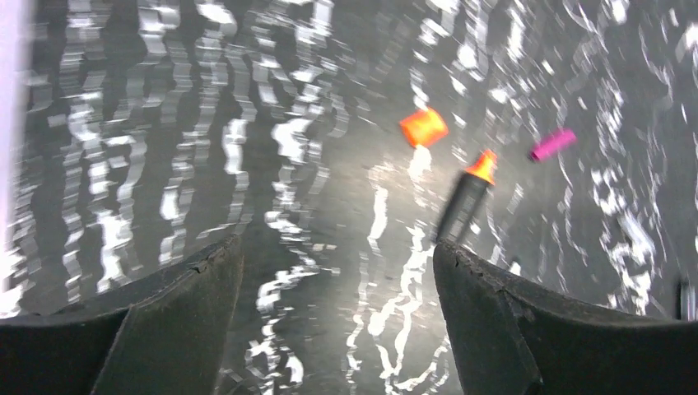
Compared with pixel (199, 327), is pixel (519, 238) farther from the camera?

yes

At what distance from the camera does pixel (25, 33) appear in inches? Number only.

13.1

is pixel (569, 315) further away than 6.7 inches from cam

no

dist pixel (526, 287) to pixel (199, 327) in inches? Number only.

3.7

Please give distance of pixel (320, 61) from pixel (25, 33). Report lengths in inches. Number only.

11.0

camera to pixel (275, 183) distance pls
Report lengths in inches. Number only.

13.3

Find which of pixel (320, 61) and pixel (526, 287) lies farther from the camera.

pixel (320, 61)

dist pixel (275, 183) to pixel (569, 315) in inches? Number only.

11.5

